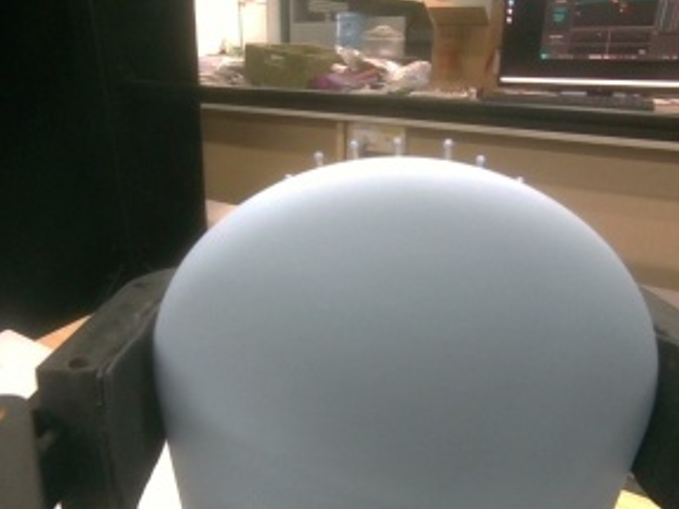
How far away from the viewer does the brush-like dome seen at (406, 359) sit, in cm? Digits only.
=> 6.7
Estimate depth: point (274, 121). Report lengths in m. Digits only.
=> 1.680
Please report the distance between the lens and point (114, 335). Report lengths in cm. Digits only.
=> 7.5
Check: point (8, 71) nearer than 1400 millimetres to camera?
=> yes
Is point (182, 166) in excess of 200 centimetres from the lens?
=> no
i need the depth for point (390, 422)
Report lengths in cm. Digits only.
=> 6.7
